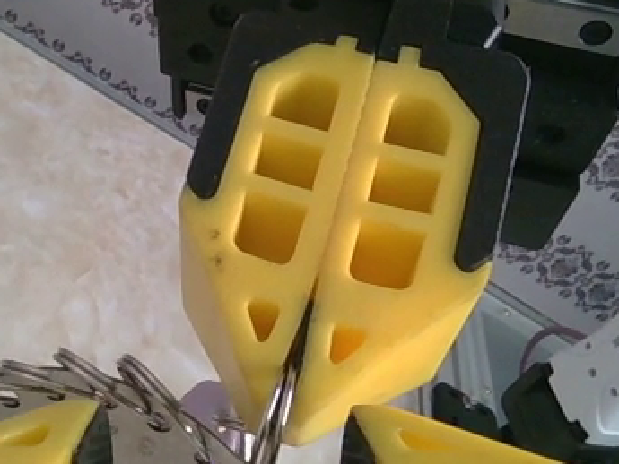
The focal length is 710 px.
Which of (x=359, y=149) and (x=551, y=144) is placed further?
(x=551, y=144)

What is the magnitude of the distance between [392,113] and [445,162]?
13 millimetres

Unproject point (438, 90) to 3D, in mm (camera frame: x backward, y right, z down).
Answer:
(-123, 22, -24)

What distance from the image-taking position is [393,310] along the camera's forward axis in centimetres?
11.1

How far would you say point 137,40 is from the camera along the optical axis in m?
0.733

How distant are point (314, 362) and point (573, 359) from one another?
47.9cm

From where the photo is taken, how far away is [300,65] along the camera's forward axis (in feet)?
0.403

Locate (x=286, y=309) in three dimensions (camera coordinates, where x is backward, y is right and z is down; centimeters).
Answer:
(-11.0, -0.4, 1.2)

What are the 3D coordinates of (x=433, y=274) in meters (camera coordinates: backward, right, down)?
(-0.113, 0.019, 0.006)

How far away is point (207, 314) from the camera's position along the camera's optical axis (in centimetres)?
11.7

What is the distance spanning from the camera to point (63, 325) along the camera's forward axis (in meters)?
0.479

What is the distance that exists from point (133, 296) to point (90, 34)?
345mm

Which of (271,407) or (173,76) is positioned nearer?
(271,407)

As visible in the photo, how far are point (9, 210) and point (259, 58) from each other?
44.6 centimetres

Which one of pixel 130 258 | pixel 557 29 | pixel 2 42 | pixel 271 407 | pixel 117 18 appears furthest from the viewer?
pixel 117 18

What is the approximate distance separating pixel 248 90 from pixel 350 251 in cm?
3.3

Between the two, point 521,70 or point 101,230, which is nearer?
point 521,70

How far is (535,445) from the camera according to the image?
1.802 ft

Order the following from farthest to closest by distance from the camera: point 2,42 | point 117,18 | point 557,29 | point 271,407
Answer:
point 117,18 > point 2,42 > point 557,29 > point 271,407

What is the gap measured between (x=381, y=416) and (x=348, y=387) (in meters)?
0.020

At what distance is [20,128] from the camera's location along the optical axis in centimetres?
57.4

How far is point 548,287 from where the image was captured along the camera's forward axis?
2.909 ft

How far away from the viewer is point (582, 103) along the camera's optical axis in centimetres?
15.6
